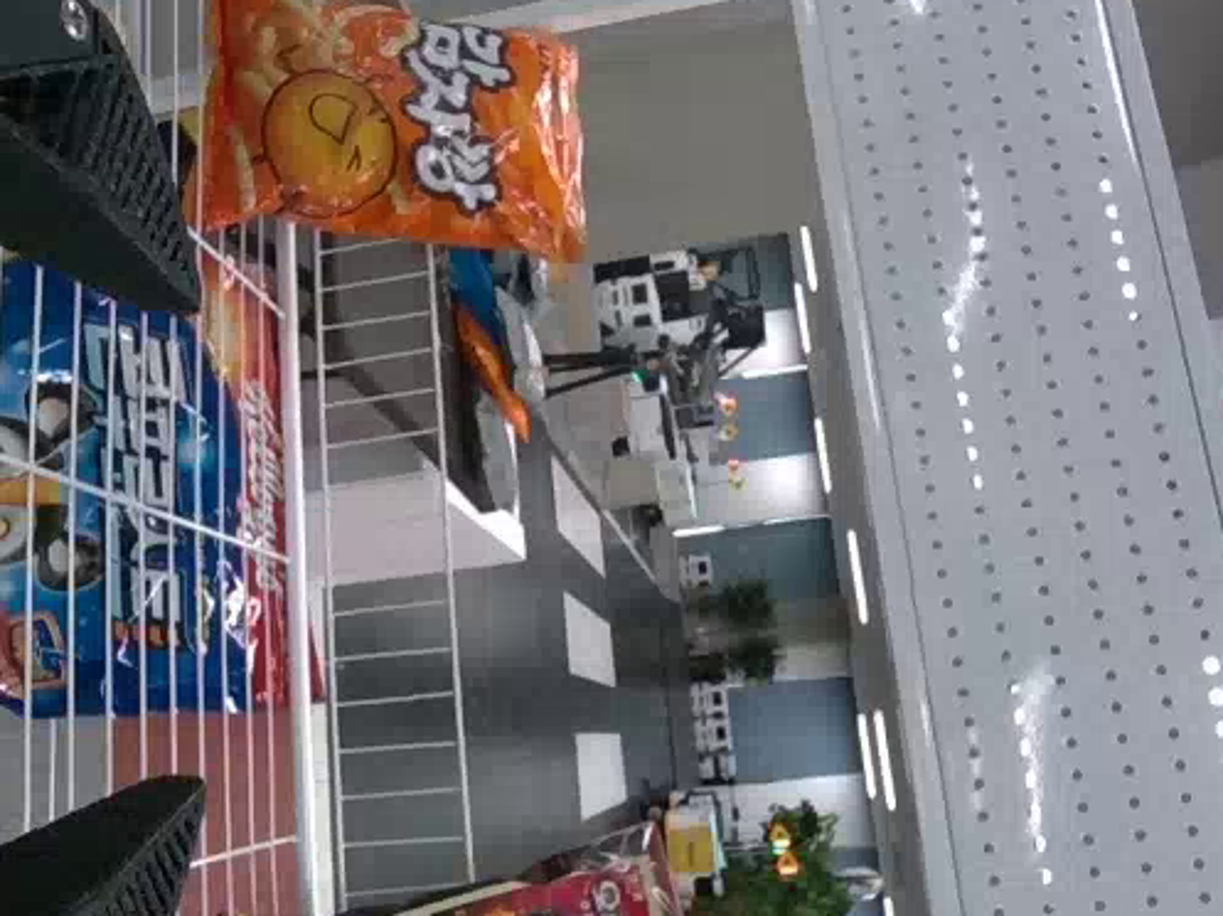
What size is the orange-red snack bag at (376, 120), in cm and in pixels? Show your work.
Real size ≈ 21.9 cm
Opposite edges: (207, 105), (580, 139)
Size in pixels = √((580 − 207)² + (139 − 105)²) = 375 px
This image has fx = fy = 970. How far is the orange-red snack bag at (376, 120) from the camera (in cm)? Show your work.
Depth = focal length × real size ÷ size in pixels = 970 × 21.9 ÷ 375 = 56.6 cm
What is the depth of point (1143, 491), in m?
0.506
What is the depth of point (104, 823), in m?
0.140
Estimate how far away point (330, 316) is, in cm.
118.4
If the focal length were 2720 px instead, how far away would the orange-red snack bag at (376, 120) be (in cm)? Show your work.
Depth = focal length × real size ÷ size in pixels = 2720 × 21.9 ÷ 375 = 158.8 cm
